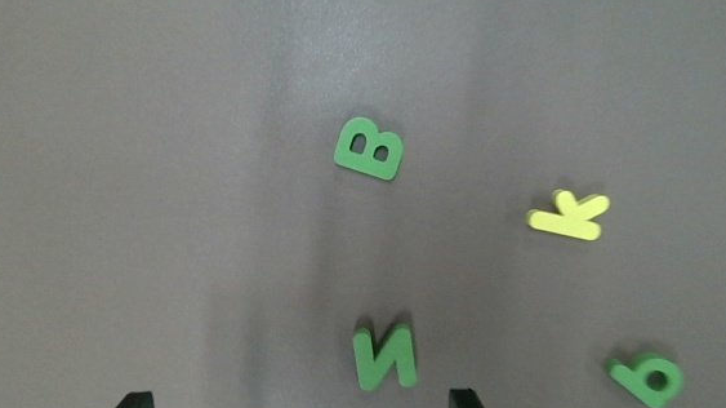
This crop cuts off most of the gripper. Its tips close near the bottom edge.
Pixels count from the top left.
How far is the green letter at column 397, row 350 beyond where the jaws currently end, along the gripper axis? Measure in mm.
86mm.
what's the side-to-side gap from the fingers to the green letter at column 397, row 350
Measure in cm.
4.3cm right.
